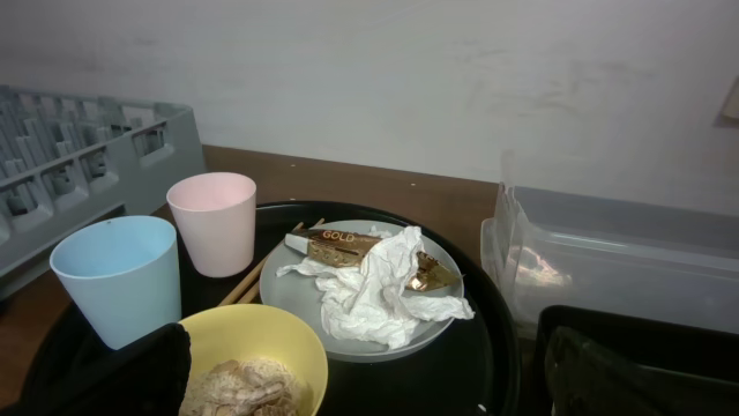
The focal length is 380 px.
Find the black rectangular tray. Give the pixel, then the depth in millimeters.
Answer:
(647, 335), 288 millimeters

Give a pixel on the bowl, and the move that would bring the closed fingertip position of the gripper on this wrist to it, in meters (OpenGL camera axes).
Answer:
(277, 335), offset (-0.063, -0.057, -0.172)

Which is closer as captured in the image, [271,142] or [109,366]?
[109,366]

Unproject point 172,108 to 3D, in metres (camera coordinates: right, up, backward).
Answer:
(-0.281, 0.143, -0.540)

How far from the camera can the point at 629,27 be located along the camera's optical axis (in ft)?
1.545

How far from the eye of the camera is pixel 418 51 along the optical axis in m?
0.539

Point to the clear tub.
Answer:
(625, 242)

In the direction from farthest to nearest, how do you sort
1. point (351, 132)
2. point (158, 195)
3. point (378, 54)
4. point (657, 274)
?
point (351, 132) > point (378, 54) > point (158, 195) > point (657, 274)

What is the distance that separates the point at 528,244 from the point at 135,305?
30.3cm

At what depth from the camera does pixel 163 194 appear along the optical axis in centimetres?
48.3

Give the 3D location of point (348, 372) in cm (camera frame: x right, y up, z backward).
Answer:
(-1.3, -12.4, -28.0)

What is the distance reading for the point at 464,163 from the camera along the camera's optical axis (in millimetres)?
601

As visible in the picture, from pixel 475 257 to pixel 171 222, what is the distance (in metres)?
0.364

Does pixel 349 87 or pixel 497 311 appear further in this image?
pixel 349 87

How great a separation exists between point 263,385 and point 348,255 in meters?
0.138

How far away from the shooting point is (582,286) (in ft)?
1.238

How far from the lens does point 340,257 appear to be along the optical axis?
35.5 cm

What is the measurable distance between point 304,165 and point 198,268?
11.85 inches

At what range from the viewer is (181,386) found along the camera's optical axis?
0.300 ft

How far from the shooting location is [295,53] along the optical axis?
58.0cm
